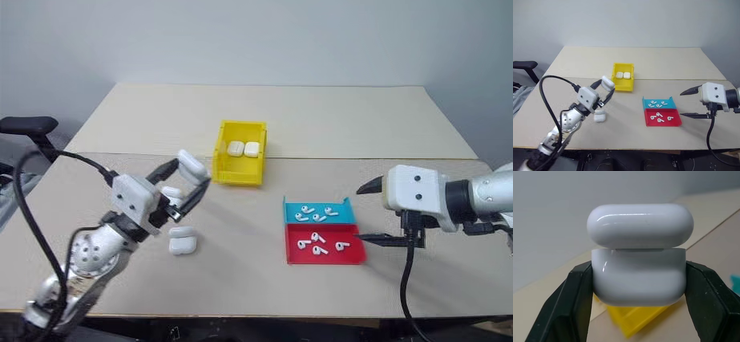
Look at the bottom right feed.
Depth order question: does point 636,270 come after point 720,316 going away from the camera? Yes
What's the camera depth reading for the case at 640,275? Tell me briefly. Approximately 0.085 m.
Please determine how far apart the case at 640,275 and point 636,270 are. Tell me briefly. 0.003 m
Next: point 721,296 or point 623,286, which is closer to the camera? Answer in a sentence. The closer one is point 721,296.
